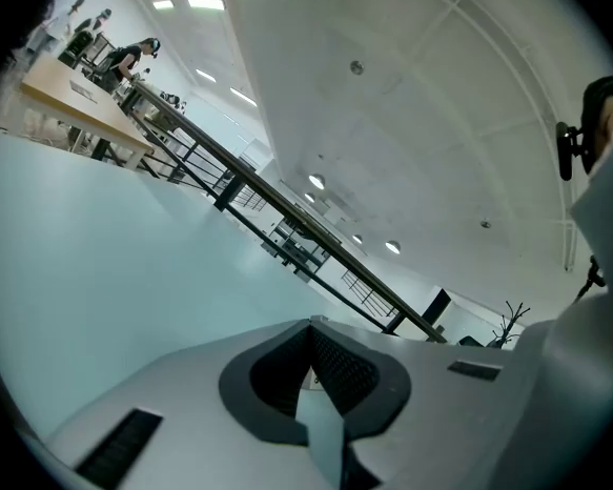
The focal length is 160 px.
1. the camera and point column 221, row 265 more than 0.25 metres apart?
yep
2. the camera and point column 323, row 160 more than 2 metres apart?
yep
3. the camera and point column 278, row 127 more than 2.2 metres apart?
yep
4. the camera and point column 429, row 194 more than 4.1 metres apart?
nope
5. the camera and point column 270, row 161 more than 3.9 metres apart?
yep
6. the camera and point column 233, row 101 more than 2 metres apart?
yep
